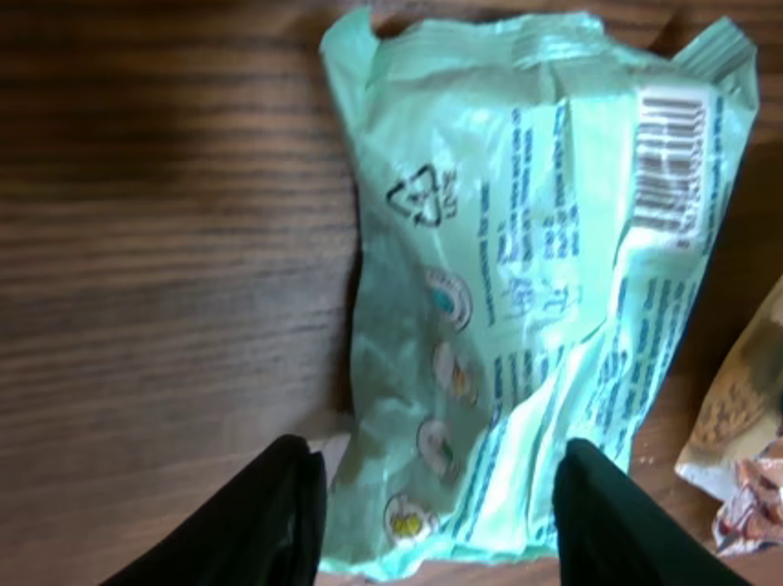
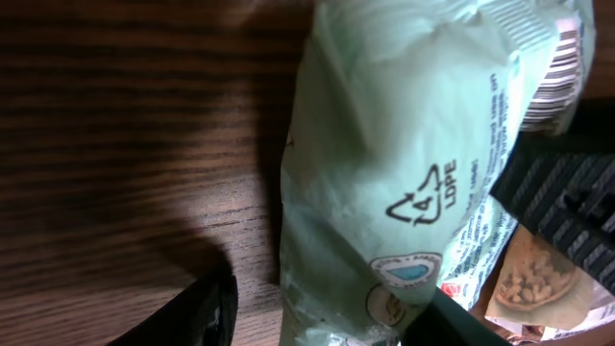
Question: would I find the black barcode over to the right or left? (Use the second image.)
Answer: Right

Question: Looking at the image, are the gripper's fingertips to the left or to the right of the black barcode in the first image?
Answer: Left

